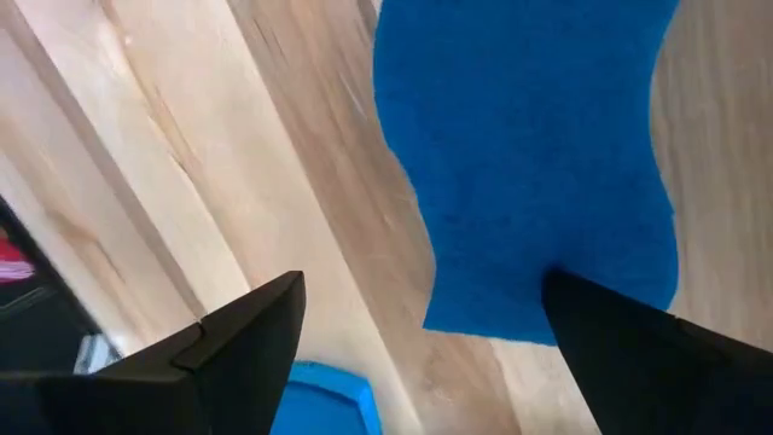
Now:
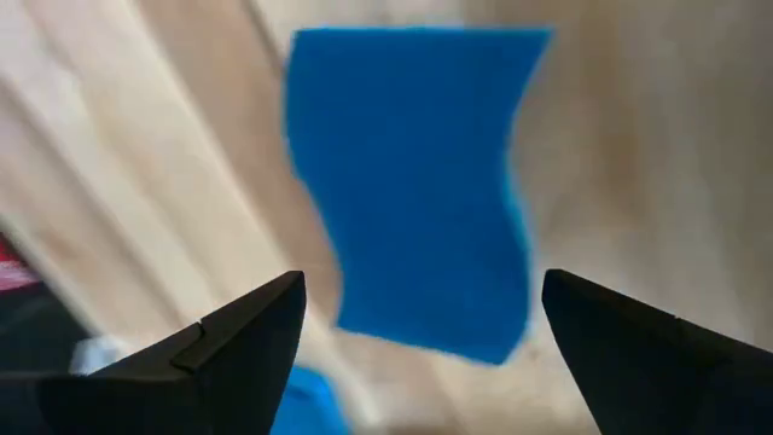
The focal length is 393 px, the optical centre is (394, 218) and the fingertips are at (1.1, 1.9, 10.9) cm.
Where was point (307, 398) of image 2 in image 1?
[351, 404]
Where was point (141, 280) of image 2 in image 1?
[165, 270]
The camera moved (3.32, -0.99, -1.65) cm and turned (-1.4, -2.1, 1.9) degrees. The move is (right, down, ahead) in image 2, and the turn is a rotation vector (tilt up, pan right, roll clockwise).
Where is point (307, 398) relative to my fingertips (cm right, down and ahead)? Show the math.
Same point in image 1: (351, 404)
Lens distortion: small
Corrected for the turn = (351, 404) rotated by (1.4, 2.1, -1.9) degrees = (372, 393)
Parallax in x = 372 − 307 = 65 px
Pixels from centre = 372 − 394 = -22 px
Depth = (focal length × move right − pixels from centre × move ahead) / parallax = (393 × 3.32 − (-22) × (-1.65)) / 65 = (1304.76 − 36.3) / 65 = 1268.46 / 65 = 19.5 cm
Right of the camera = (x − centre x) × depth / focal length = (307 − 394) × 19.5 / 393 = -4.3 cm
Down from the camera = (y − centre y) × depth / focal length = (398 − 218) × 19.5 / 393 = 8.9 cm
Offset = (right, down, depth) − fingertips = (-4.3, 8.9, 19.5) − (1.1, 1.9, 10.9) = (-5.4, 7.0, 8.6) cm
If I closed now, would that point be between the fingertips? no
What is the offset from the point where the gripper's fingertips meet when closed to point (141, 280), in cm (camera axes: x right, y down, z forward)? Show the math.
Same point in image 1: (165, 270)
Lens distortion: small
Corrected for the turn = (165, 270) rotated by (1.4, 2.1, -1.9) degrees = (186, 266)
Parallax in x = 186 − 141 = 45 px
Pixels from centre = 186 − 394 = -208 px
Depth = (focal length × move right − pixels from centre × move ahead) / parallax = (393 × 3.32 − (-208) × (-1.65)) / 45 = (1304.76 − 343.2) / 45 = 961.56 / 45 = 21.4 cm
Right of the camera ≈ -14.0 cm
Down from the camera ≈ 3.4 cm
Offset = (right, down, depth) − fingertips = (-14.0, 3.4, 21.4) − (1.1, 1.9, 10.9) = (-15.1, 1.5, 10.5) cm
If I closed now, would that point be between the fingertips? no
